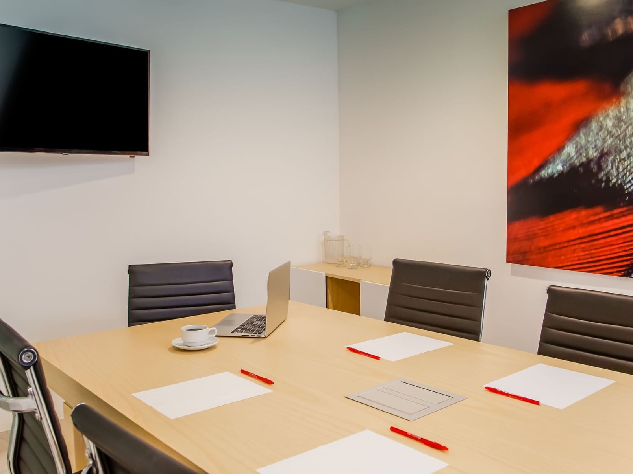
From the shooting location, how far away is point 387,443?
4.49 ft

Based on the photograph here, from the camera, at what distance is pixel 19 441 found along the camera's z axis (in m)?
1.61

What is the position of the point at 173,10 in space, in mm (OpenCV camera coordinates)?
(-969, -1530, 3814)

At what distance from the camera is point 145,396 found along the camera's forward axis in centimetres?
171

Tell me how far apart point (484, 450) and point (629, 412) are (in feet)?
1.64

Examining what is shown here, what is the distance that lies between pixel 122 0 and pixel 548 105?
269 cm

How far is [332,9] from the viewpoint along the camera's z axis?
4.65 m

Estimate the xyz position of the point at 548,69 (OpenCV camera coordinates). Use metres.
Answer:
(1.33, -0.96, 3.23)

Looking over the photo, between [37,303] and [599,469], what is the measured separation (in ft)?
10.3

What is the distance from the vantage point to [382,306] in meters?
3.78

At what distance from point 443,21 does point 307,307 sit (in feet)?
7.42

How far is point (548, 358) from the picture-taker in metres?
2.01

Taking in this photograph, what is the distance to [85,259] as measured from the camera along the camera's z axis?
11.6ft

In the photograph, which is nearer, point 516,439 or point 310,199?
point 516,439

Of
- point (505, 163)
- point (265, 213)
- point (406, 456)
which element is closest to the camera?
point (406, 456)

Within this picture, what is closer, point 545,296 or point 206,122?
point 545,296

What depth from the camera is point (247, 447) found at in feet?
4.50

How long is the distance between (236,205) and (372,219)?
110cm

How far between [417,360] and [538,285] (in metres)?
1.69

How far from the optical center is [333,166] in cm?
476

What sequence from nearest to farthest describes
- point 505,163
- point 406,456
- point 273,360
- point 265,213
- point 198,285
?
point 406,456 < point 273,360 < point 198,285 < point 505,163 < point 265,213

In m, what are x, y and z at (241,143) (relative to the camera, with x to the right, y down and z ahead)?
(-0.56, -0.69, 4.19)
